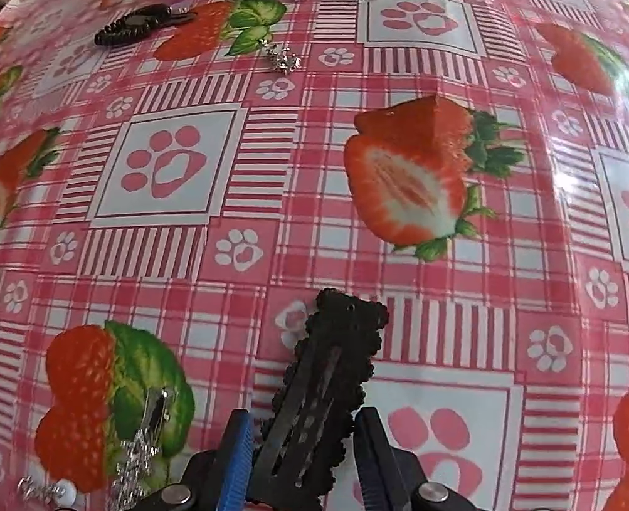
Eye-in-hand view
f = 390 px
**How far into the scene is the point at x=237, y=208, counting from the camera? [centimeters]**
Around 16.4 centimeters

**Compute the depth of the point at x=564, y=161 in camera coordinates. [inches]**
Around 6.3 inches

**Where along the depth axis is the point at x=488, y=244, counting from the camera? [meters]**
Around 0.146 meters

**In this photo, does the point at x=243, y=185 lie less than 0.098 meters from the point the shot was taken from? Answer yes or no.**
No

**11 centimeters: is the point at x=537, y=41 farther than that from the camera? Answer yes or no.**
Yes

